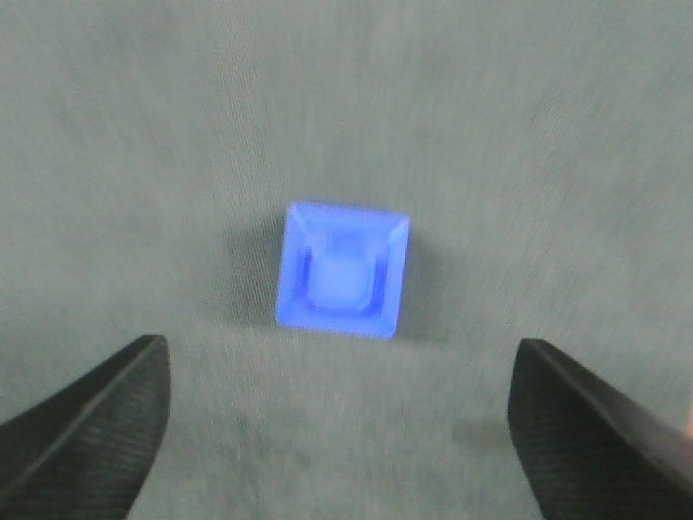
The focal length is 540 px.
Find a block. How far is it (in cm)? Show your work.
Position in the image: (344, 251)
Edge pixels: (281, 262), (402, 277)
Size in pixels = sqrt((402 - 281)^2 + (277 - 262)^2) = 122 px
True size: about 4.4 cm
Depth = focal length * true size / size in pixels = 540 * 4.4 / 122 = 19.5 cm
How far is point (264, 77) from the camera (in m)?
0.260
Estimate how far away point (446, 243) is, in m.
0.264
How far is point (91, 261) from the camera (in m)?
0.268
